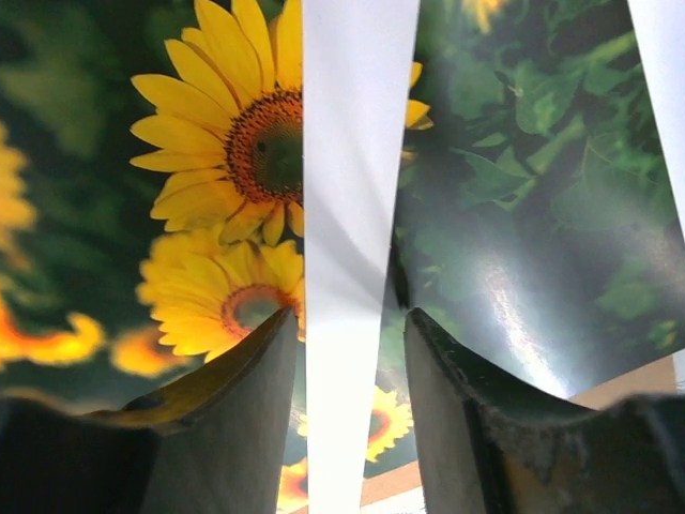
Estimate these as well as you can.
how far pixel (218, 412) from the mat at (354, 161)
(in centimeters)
7.2 centimeters.

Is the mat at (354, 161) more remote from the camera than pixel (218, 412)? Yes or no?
Yes.

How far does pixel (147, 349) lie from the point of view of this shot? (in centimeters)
15.6 centimeters.

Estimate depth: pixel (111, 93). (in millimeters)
107 millimeters.

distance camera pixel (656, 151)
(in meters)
0.126 meters.

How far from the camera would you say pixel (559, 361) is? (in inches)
6.9 inches.

